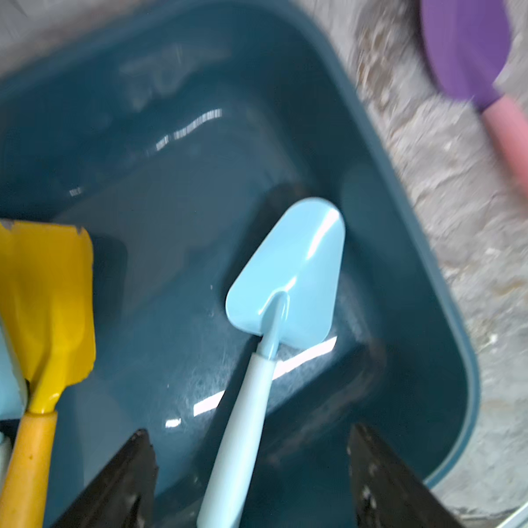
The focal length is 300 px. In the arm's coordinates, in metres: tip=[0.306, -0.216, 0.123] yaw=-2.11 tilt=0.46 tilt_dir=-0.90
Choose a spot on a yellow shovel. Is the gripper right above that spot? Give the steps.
Yellow shovel: pixel (32, 261)
Where the gripper would land: (227, 344)
Offset right in the image ≈ -0.100 m
Offset up in the image ≈ 0.053 m
Image right, in the arm's axes = (cos(yaw), sin(yaw)) = (cos(-2.11), sin(-2.11)) = (-0.513, -0.858)
Image up, in the arm's axes = (-sin(yaw), cos(yaw)) = (0.858, -0.513)
Move = offset right · image right + offset up · image up = -0.100 · (-0.513, -0.858) + 0.053 · (0.858, -0.513) = (0.097, 0.059) m
Goal = tip + move = (0.306, -0.216) + (0.097, 0.059) = (0.403, -0.157) m
Distance to move = √(0.097² + 0.059²) = 0.114 m
Lined up (within 0.02 m)? 0.114 ≥ 0.02, so no
